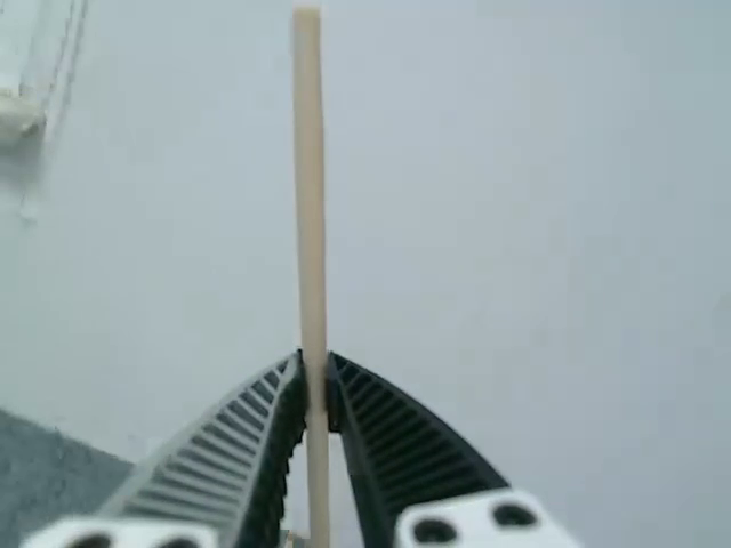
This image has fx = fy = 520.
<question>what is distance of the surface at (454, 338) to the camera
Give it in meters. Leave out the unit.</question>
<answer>0.403</answer>
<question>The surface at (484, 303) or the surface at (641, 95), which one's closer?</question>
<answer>surface at (641, 95)</answer>
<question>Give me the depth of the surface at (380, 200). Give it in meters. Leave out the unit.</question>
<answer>0.376</answer>
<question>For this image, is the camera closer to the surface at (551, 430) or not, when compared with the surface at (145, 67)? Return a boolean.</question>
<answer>False</answer>
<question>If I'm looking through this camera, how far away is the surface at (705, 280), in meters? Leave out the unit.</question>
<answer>0.366</answer>
